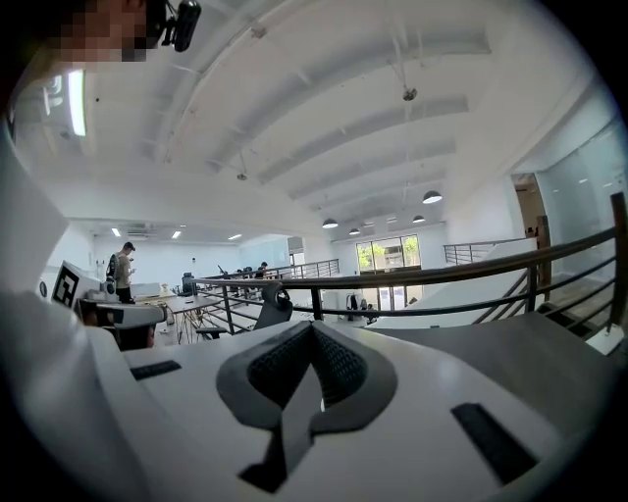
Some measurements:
What's the camera's distance to the point at 198,301? Tell me briefly.
Answer: Around 5.8 feet.
So is the point at 289,285 further from the camera than 8.9 feet, would you say?
Answer: Nope
From where this photo was taken, how far away is the point at 277,265? Answer in a sentence.
Answer: The point at 277,265 sits about 19.7 feet away.
Depth check: is the point at 342,174 in front of the point at 217,171 from the camera's point of view?
Answer: Nope
From where this photo was taken, how far away is the point at 194,208? Answer in a sentence.
Answer: It's about 9.2 feet away.
How much distance separates the camera from the point at 350,178? Answer in a sentence.
Answer: It's about 14.5 feet away.
